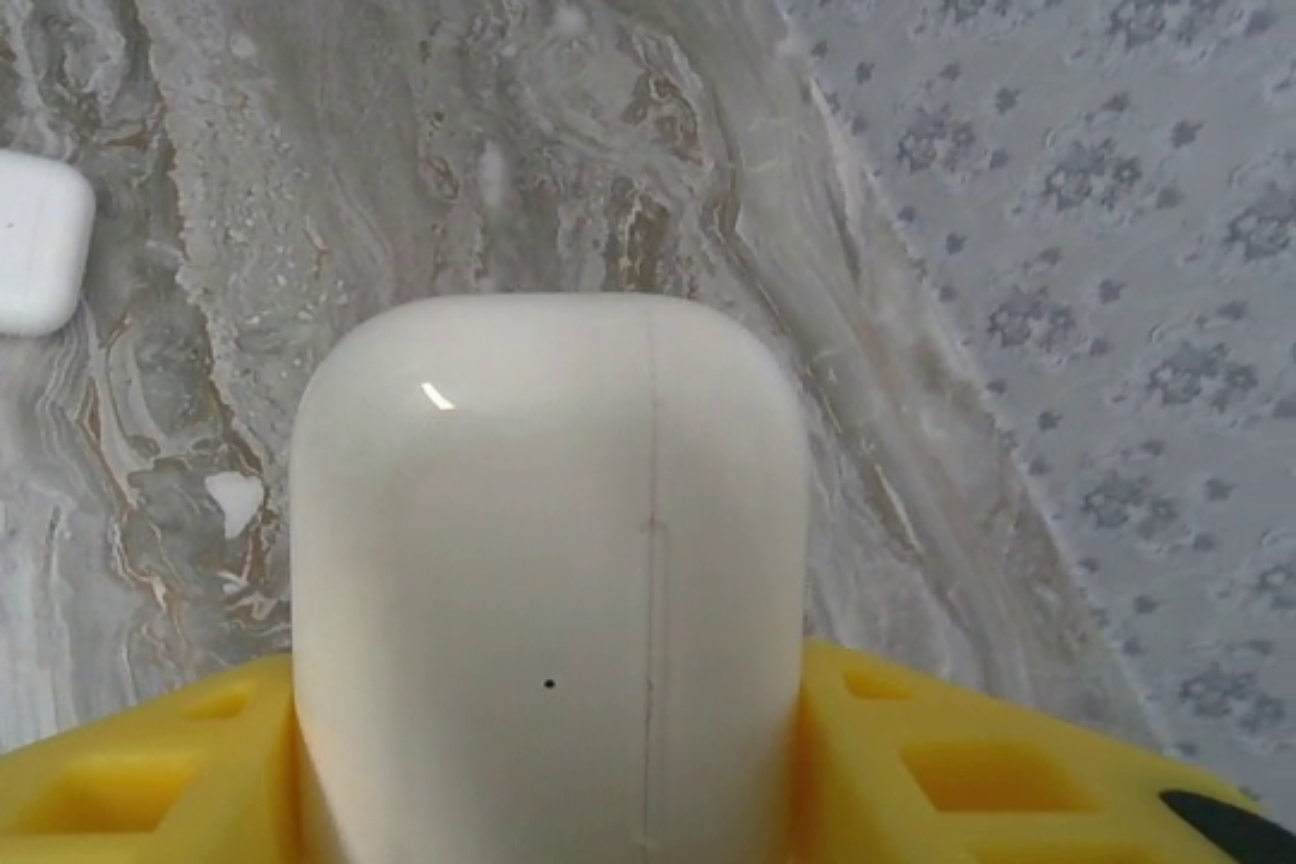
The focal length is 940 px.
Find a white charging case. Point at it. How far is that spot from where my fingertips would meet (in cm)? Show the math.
Where the fingertips would meet: pixel (544, 696), depth ≈ 9.4 cm
White charging case: pixel (547, 487), depth ≈ 7.5 cm
Forward = object depth - fingertip depth = 7.5 - 9.4 = -1.9 cm
Right of the fingertips ≈ 0.0 cm
Down from the fingertips ≈ -2.4 cm
Distance = √(forward² + right² + down²) = √((-1.9)² + 0.0² + (-2.4)²) = 3.1 cm
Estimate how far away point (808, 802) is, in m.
0.076
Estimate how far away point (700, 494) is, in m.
0.076
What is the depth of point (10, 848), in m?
0.059
